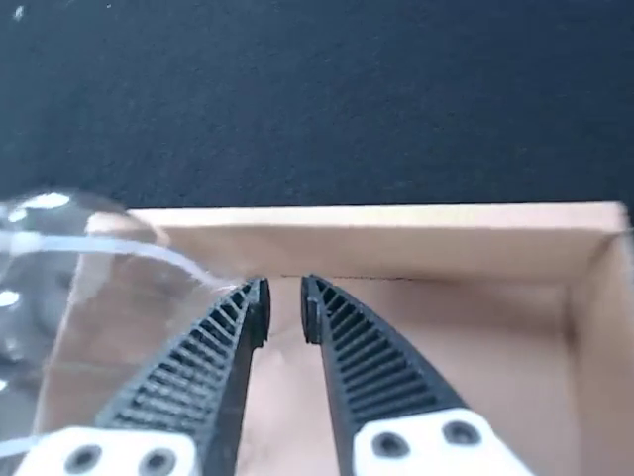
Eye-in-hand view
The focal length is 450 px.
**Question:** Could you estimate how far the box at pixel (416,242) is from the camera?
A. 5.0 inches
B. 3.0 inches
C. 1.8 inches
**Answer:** A

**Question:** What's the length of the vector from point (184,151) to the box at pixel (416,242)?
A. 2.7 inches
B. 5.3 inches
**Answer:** B

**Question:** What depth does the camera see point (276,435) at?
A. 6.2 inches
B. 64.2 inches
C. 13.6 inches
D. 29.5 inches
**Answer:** A

